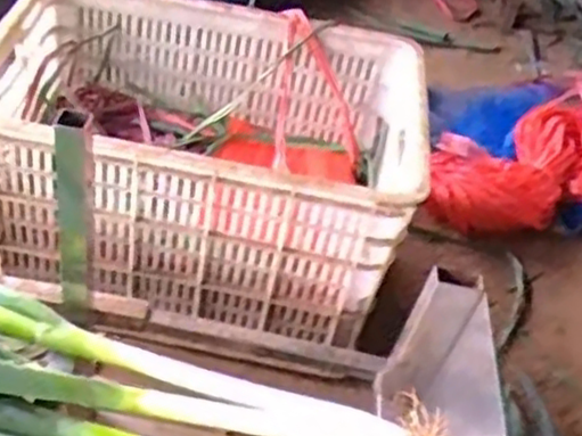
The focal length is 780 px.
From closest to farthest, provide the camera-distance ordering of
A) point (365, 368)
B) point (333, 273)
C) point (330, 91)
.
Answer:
point (365, 368) → point (333, 273) → point (330, 91)

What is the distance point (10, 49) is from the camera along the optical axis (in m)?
0.918

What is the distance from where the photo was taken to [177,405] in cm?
67.0

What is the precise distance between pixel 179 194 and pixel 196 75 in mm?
292

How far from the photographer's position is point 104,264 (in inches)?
35.76

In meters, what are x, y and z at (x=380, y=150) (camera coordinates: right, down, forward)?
(0.115, -0.087, 1.048)

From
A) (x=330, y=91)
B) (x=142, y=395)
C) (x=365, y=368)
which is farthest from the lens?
(x=330, y=91)

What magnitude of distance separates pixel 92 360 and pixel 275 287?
259 mm

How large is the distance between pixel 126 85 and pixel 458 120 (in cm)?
64.3

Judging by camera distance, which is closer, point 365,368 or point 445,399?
point 445,399

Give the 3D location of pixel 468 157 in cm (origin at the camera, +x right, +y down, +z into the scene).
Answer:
(27.7, -9.4, 128.2)

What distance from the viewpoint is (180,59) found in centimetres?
105.0

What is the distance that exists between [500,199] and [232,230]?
0.519m

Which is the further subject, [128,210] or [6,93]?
[6,93]

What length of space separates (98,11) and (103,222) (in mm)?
322

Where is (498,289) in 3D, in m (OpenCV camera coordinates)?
(0.292, 0.104, 1.149)

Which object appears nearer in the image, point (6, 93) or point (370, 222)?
point (370, 222)

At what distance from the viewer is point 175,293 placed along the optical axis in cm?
92.2

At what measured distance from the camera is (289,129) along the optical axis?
112.0 cm

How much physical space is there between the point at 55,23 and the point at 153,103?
0.542 ft

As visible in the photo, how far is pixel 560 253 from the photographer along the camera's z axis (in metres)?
1.252

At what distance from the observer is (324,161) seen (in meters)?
1.109

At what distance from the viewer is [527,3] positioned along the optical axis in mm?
1794
